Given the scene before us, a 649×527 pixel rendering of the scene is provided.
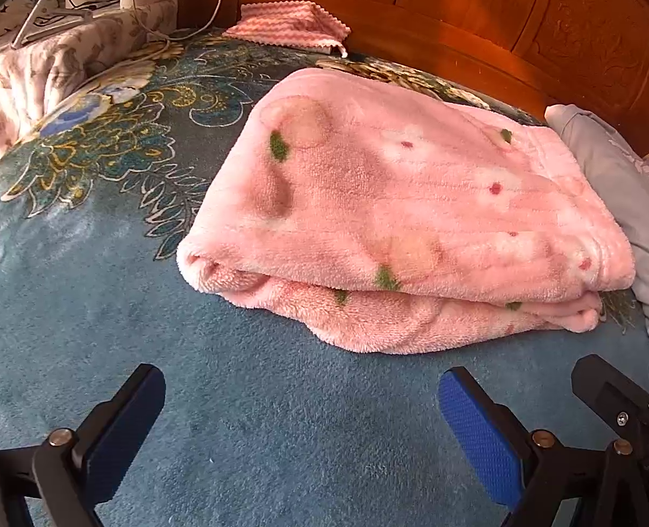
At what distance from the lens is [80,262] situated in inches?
6.19

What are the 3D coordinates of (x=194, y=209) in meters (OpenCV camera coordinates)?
(-0.086, -0.037, 0.207)

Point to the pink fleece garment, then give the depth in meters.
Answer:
[401,219], 0.164 meters

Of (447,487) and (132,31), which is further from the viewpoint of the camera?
(132,31)

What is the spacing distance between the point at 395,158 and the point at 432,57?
1.764 feet

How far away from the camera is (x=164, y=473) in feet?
0.353

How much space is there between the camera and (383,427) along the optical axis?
0.478 ft

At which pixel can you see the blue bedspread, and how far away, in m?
(51,321), 0.131 m

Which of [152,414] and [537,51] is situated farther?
[537,51]

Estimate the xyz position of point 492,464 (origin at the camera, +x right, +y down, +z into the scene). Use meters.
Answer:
(0.046, 0.053, 0.069)

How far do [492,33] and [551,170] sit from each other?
489mm

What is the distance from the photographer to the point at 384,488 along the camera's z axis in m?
0.126

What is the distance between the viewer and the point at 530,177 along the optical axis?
18.4 centimetres

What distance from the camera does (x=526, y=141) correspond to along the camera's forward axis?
0.230 metres

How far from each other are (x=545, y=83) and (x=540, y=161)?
54.2 centimetres

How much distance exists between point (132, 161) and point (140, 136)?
3.8 centimetres

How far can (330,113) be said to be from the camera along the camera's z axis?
179mm

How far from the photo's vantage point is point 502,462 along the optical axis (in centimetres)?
6.4

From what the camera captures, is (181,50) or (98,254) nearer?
(98,254)
